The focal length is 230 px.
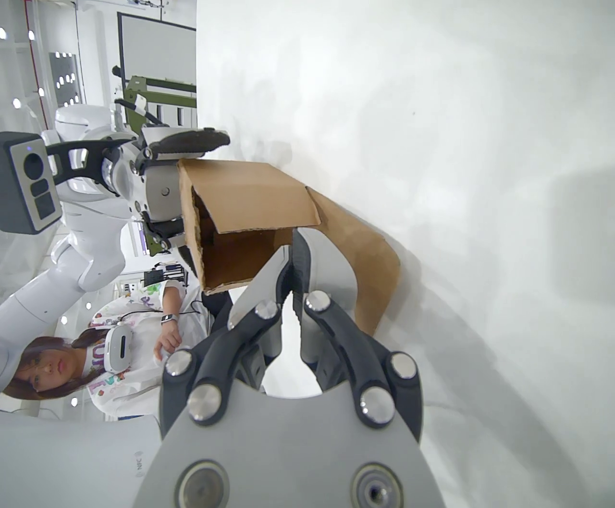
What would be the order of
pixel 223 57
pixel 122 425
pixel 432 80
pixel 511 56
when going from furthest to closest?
pixel 122 425 > pixel 223 57 > pixel 432 80 > pixel 511 56

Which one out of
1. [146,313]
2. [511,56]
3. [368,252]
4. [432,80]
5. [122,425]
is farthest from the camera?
[146,313]

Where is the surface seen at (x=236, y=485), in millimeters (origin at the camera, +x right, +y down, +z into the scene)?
(-13, 49, 41)

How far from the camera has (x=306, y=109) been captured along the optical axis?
0.155 m

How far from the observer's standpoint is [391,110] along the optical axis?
0.321 feet

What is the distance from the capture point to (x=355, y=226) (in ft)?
0.414

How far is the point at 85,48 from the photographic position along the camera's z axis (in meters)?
4.129

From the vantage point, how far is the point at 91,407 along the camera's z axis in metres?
3.500

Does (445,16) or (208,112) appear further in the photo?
(208,112)

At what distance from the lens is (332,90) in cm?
12.9

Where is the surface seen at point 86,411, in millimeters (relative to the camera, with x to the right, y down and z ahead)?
(-3577, 2867, 3426)

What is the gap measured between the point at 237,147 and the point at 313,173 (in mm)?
188

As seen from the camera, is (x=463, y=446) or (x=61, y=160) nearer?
(x=463, y=446)

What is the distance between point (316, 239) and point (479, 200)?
6.5 centimetres

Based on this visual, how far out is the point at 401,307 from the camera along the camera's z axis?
0.350 feet

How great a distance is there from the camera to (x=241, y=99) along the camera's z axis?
264mm

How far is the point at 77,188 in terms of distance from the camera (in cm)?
27.7

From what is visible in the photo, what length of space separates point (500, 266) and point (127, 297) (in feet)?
3.842

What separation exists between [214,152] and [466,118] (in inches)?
16.59

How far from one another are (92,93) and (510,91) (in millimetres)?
7025

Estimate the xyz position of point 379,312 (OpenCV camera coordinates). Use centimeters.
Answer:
(4.1, 3.7, 11.6)
